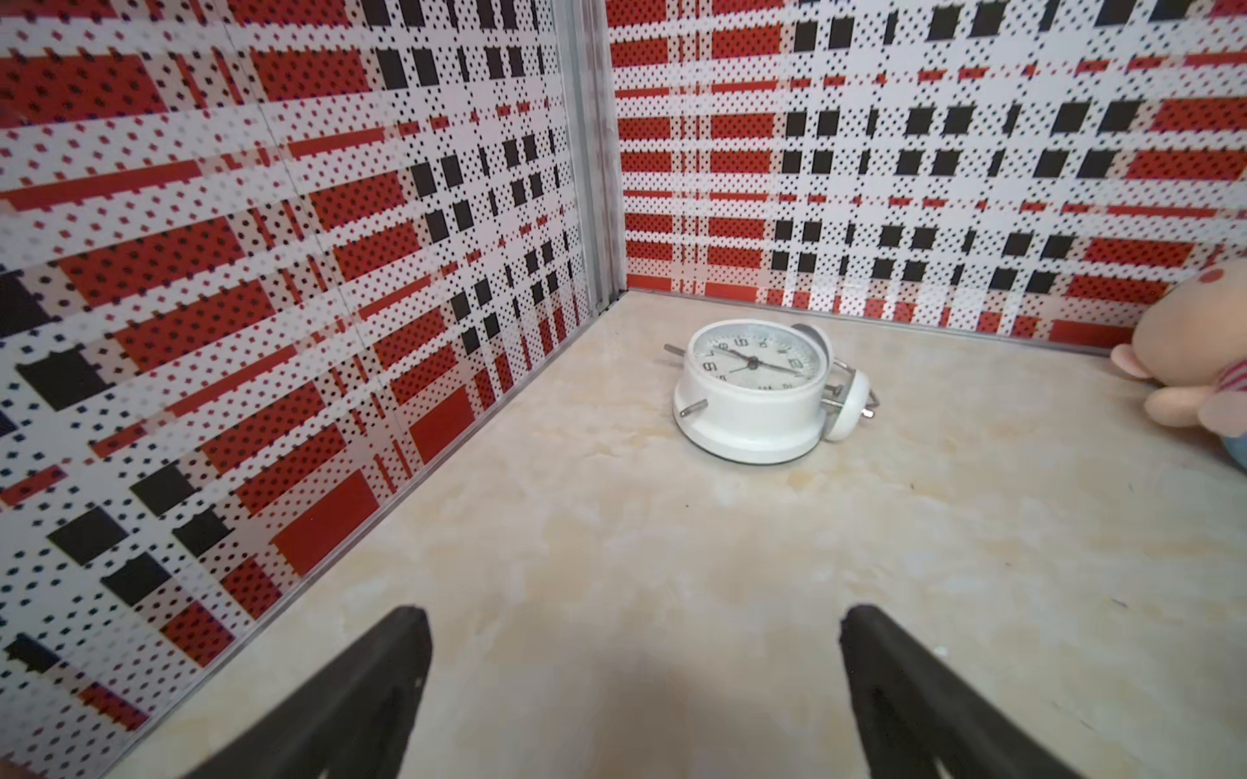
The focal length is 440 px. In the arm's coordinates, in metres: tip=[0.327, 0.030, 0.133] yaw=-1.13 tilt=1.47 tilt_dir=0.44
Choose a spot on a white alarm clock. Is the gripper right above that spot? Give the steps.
White alarm clock: pixel (748, 384)
Spot straight below the gripper: below the picture
Offset right in the picture ≈ 0.080 m
Offset up in the picture ≈ 0.205 m
Picture right, in the arm's axes = (cos(yaw), sin(yaw)) = (cos(-1.13), sin(-1.13)) = (0.427, -0.904)
Picture up, in the arm's axes = (-sin(yaw), cos(yaw)) = (0.904, 0.427)
Move = offset right × picture right + offset up × picture up = 0.080 × (0.427, -0.904) + 0.205 × (0.904, 0.427) = (0.219, 0.015) m
New position = tip + move = (0.327, 0.030) + (0.219, 0.015) = (0.546, 0.045) m
Distance to move = √(0.219² + 0.015²) = 0.220 m
Lined up (within 0.02 m)? 0.220 ≥ 0.02, so no
